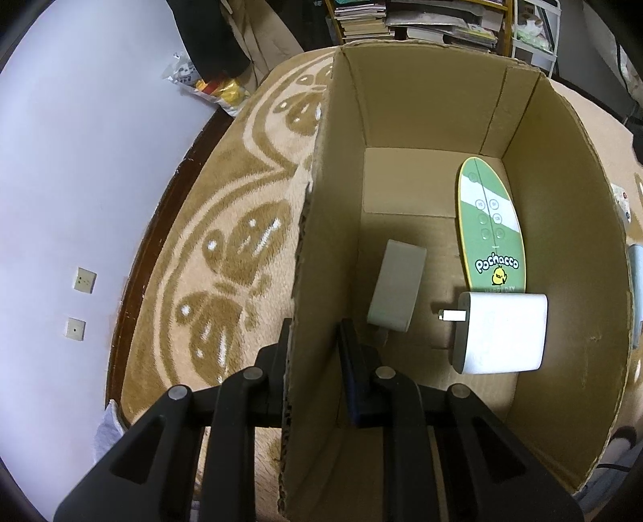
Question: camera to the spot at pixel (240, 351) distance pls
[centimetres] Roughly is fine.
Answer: roughly 20 cm

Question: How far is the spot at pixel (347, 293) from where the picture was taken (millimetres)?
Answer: roughly 146 mm

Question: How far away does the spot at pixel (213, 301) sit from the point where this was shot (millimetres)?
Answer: roughly 229 mm

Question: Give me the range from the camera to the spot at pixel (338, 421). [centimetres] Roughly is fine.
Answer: roughly 15 cm

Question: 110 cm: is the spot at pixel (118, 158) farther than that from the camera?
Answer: no

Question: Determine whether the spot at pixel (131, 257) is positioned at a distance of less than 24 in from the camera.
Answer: no

